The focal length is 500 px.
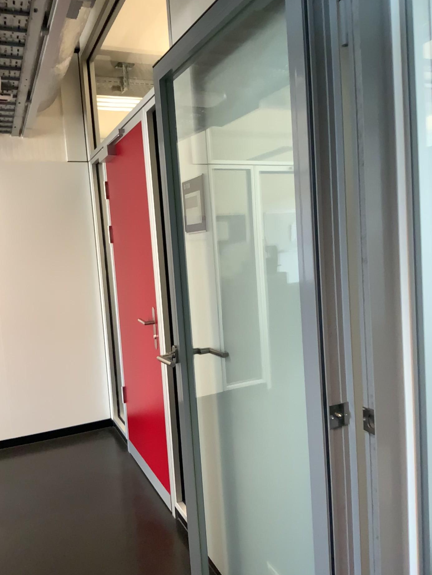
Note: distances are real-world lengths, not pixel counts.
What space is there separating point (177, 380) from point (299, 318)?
0.66 metres

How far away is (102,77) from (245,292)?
3101 millimetres

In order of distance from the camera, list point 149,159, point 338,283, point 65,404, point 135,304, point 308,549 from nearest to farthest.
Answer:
point 338,283
point 308,549
point 149,159
point 135,304
point 65,404

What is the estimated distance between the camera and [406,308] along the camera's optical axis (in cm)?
100

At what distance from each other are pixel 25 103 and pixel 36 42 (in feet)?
2.39

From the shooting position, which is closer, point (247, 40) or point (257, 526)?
point (247, 40)

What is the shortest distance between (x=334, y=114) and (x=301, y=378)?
699 mm

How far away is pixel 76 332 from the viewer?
399cm

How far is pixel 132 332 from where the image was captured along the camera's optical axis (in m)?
3.23

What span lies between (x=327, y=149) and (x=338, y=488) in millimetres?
740

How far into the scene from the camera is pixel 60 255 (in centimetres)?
390

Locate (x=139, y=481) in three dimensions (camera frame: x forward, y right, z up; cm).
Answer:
(308, -47, -119)

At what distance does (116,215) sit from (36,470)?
178 cm

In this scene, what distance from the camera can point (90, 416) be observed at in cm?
407

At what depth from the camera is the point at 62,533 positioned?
2.59 metres

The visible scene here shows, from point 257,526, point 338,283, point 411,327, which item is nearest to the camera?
point 411,327

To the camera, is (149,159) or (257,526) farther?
(149,159)

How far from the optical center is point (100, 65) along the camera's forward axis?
401cm

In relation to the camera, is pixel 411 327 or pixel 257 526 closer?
pixel 411 327

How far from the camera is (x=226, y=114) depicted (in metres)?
1.65

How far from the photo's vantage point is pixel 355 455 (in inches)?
45.3

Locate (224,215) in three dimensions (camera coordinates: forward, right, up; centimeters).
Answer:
(173, 3, 25)

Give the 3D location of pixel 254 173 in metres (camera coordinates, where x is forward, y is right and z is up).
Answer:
(1.51, 0.12, 0.34)
